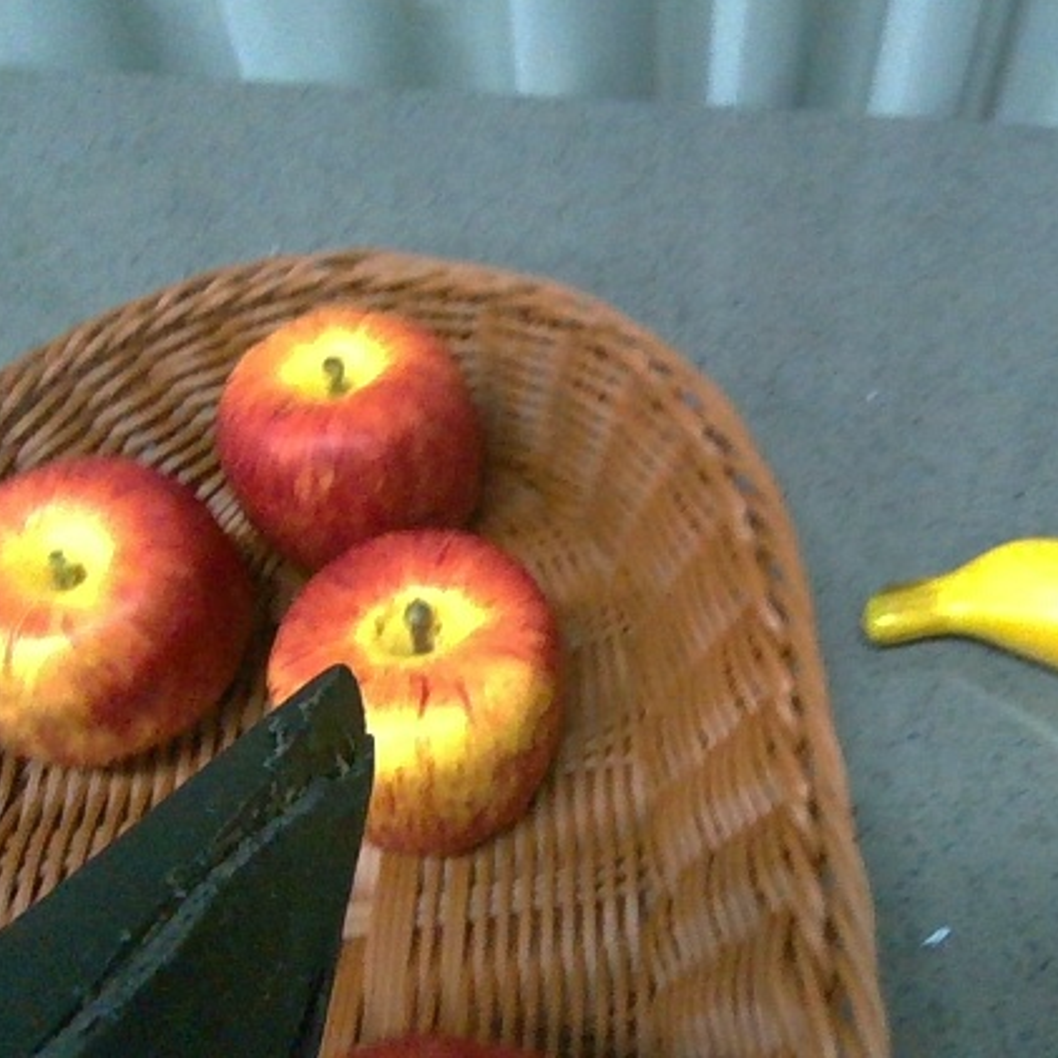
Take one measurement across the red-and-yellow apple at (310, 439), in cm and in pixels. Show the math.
Actual span ≈ 6.4 cm
Opposite edges: (225, 465), (468, 394)
Span in the image = √((468 − 225)² + (465 − 394)²) = 253 px
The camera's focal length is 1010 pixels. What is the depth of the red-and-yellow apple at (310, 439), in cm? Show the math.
Distance from the camera = focal length × actual span / span in the image = 1010 × 6.4 / 253 = 25.5 cm
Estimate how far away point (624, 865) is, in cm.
24.9
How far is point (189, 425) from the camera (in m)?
0.309
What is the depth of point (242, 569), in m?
0.256
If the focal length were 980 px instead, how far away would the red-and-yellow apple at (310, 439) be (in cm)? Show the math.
Distance from the camera = focal length × actual span / span in the image = 980 × 6.4 / 253 = 24.8 cm
